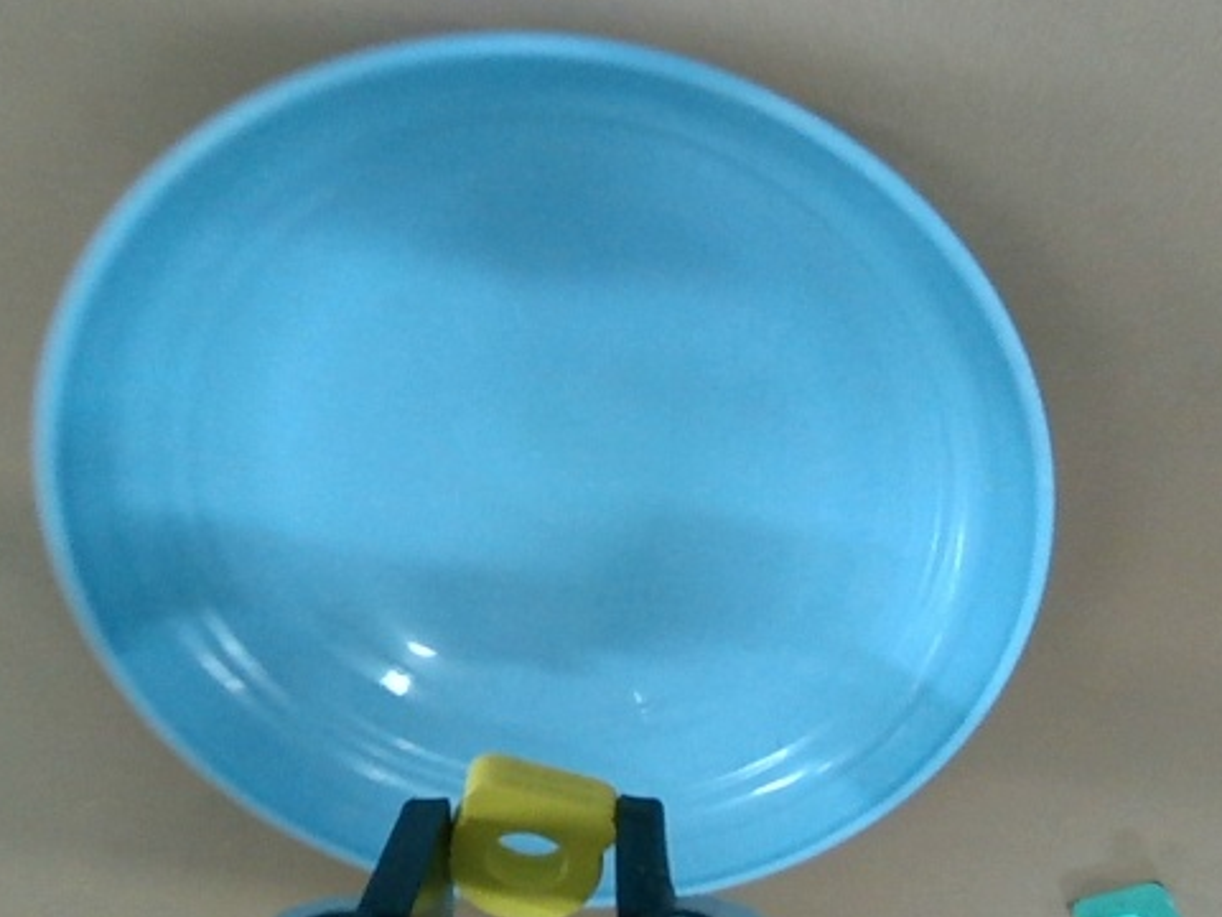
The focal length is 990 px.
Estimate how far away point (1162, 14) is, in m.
0.166
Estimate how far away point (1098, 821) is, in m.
0.257
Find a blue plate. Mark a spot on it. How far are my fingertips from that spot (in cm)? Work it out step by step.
Where the fingertips would meet: pixel (529, 855), depth ≈ 16.4 cm
Blue plate: pixel (518, 393), depth ≈ 20.2 cm
Ahead = object depth − fingertip depth = 20.2 − 16.4 = 3.8 cm
Right of the fingertips ≈ -0.5 cm
Down from the fingertips ≈ -8.0 cm
Distance = √(ahead² + right² + down²) = √(3.8² + (-0.5)² + (-8.0)²) = 8.9 cm
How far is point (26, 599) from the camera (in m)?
0.241
